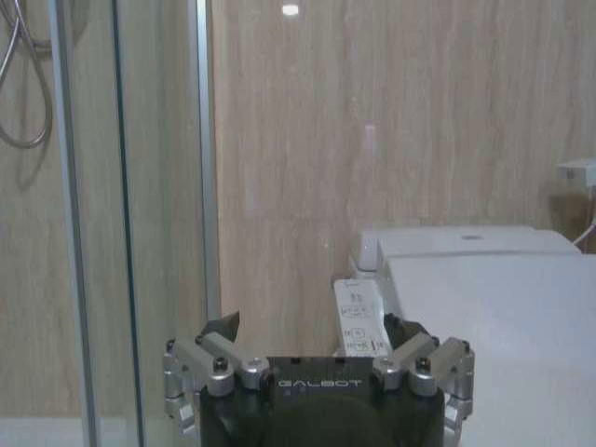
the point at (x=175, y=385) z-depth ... 5.7 in
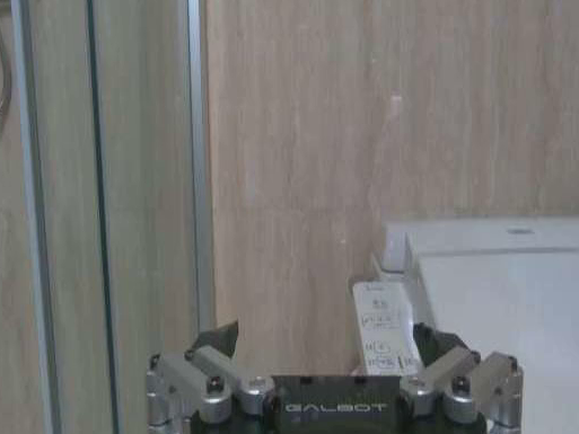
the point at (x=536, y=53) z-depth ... 31.7 in
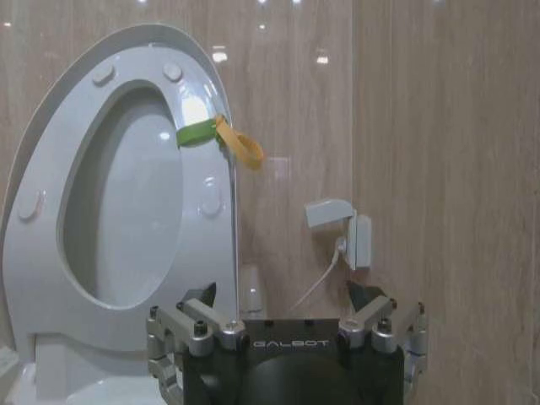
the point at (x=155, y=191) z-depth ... 19.9 in
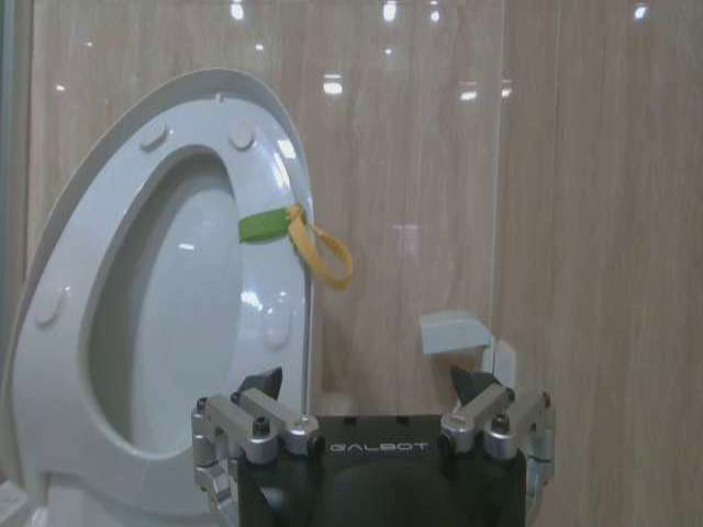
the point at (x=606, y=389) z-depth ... 13.5 in
